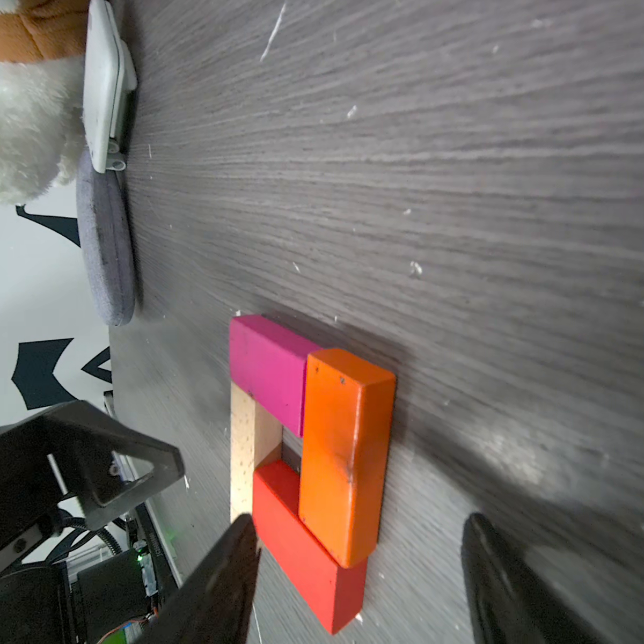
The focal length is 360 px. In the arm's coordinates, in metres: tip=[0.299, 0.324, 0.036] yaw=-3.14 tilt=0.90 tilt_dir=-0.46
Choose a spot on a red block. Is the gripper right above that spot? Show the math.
Red block: pixel (329, 584)
Where the gripper would land: (420, 499)
Error right in the picture ≈ -0.026 m
Error up in the picture ≈ -0.035 m
Picture right, in the arm's axes = (cos(yaw), sin(yaw)) = (cos(-3.14), sin(-3.14)) = (-1.000, -0.002)
Picture up, in the arm's axes = (-sin(yaw), cos(yaw)) = (0.002, -1.000)
Move = error right × picture right + error up × picture up = -0.026 × (-1.000, -0.002) + (-0.035) × (0.002, -1.000) = (0.026, 0.035) m
Goal = tip + move = (0.299, 0.324) + (0.026, 0.035) = (0.325, 0.359) m
Distance to move = √(0.026² + 0.035²) = 0.044 m
Lined up (within 0.02 m)? 0.044 ≥ 0.02, so no
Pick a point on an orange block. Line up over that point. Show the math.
Orange block: pixel (351, 390)
Where the gripper would land: (420, 499)
Error right in the picture ≈ -0.014 m
Error up in the picture ≈ 0.031 m
Picture right, in the arm's axes = (cos(yaw), sin(yaw)) = (cos(-3.14), sin(-3.14)) = (-1.000, -0.002)
Picture up, in the arm's axes = (-sin(yaw), cos(yaw)) = (0.002, -1.000)
Move = error right × picture right + error up × picture up = -0.014 × (-1.000, -0.002) + 0.031 × (0.002, -1.000) = (0.014, -0.031) m
Goal = tip + move = (0.299, 0.324) + (0.014, -0.031) = (0.313, 0.293) m
Distance to move = √(0.014² + (-0.031)²) = 0.034 m
Already lined up (within 0.02 m)? 0.034 ≥ 0.02, so no
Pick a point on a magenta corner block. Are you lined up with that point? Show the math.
Magenta corner block: pixel (269, 352)
Where the gripper would land: (420, 499)
Error right in the picture ≈ -0.061 m
Error up in the picture ≈ 0.035 m
Picture right, in the arm's axes = (cos(yaw), sin(yaw)) = (cos(-3.14), sin(-3.14)) = (-1.000, -0.002)
Picture up, in the arm's axes = (-sin(yaw), cos(yaw)) = (0.002, -1.000)
Move = error right × picture right + error up × picture up = -0.061 × (-1.000, -0.002) + 0.035 × (0.002, -1.000) = (0.061, -0.035) m
Goal = tip + move = (0.299, 0.324) + (0.061, -0.035) = (0.360, 0.289) m
Distance to move = √(0.061² + (-0.035)²) = 0.070 m
Lined up (within 0.02 m)? 0.070 ≥ 0.02, so no
